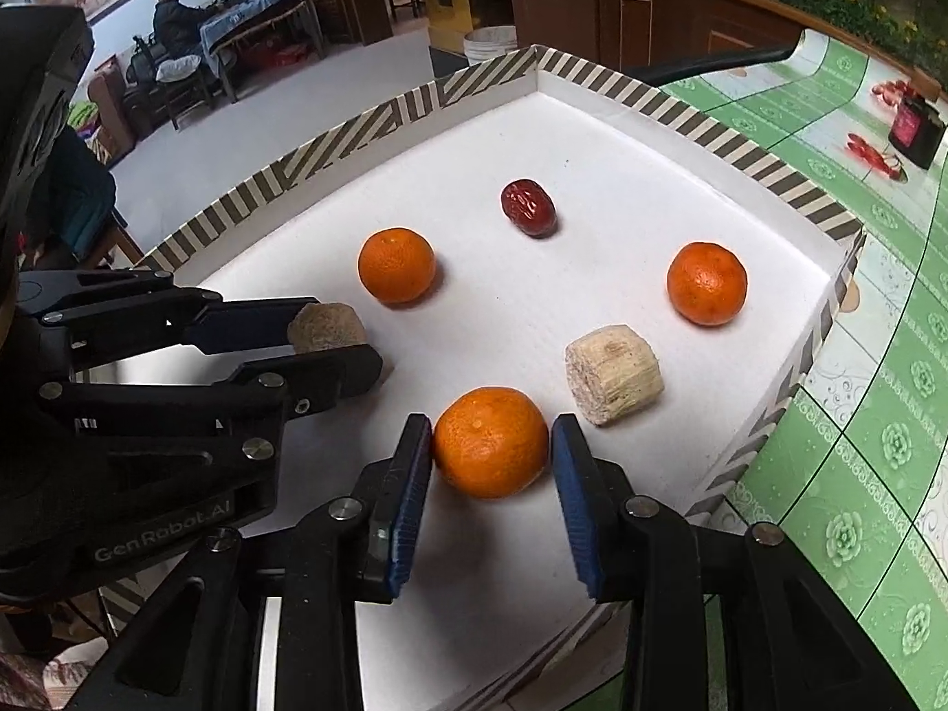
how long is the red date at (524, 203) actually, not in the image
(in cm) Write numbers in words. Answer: Three centimetres
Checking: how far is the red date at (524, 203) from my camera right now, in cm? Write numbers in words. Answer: Eighteen centimetres
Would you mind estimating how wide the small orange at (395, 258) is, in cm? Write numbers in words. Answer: Three centimetres
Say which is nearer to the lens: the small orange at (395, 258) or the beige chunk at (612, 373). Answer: The beige chunk
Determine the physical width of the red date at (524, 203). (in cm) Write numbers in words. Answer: Two centimetres
